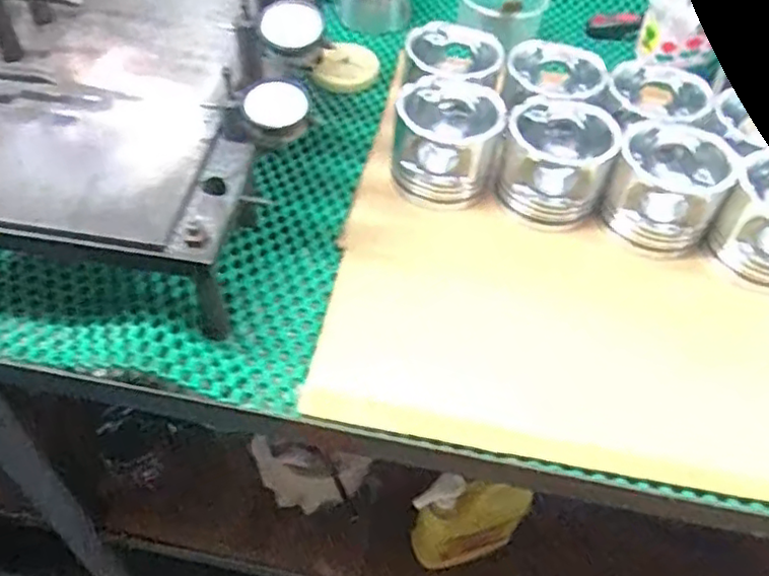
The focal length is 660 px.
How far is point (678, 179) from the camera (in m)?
0.650
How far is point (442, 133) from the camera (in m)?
0.683
